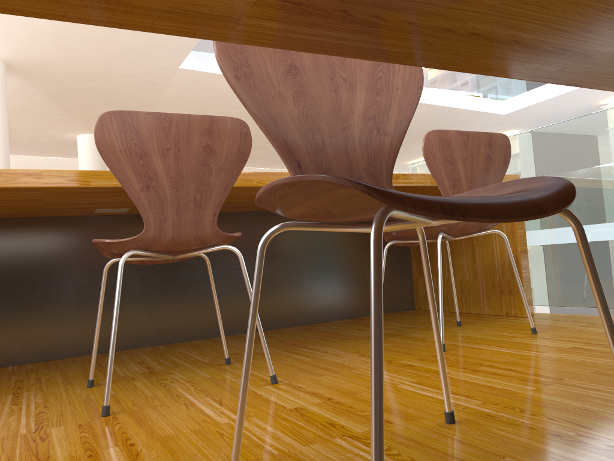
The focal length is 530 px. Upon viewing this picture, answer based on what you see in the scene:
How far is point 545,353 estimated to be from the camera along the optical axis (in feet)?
4.84

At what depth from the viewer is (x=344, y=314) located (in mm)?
2660

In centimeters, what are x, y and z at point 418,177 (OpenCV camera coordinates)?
(42, -20, 202)

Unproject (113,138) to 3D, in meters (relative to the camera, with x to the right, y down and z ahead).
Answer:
(-0.45, -0.21, 1.24)

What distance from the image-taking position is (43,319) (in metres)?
2.05

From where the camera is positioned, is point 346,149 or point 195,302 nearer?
point 346,149

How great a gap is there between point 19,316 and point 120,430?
120 cm

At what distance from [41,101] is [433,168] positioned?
21.9ft

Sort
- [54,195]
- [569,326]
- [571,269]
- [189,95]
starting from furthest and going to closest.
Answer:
1. [189,95]
2. [571,269]
3. [569,326]
4. [54,195]

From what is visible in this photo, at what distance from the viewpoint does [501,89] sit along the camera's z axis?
845 centimetres

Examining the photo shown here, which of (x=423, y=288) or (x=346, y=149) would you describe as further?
(x=423, y=288)

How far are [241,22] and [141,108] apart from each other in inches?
298

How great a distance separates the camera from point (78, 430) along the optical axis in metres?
1.08

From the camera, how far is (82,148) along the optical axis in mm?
8465

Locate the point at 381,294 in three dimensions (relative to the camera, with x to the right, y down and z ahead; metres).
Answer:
(0.07, 0.06, 0.50)

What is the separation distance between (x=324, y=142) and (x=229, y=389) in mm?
763

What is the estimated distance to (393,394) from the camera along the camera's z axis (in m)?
1.17

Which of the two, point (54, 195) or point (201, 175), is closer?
point (201, 175)

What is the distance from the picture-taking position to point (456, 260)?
2574mm

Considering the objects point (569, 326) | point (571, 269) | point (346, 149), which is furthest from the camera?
point (571, 269)

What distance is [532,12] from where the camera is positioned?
58cm

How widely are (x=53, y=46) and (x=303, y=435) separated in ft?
18.8

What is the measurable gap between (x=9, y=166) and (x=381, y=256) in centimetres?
616
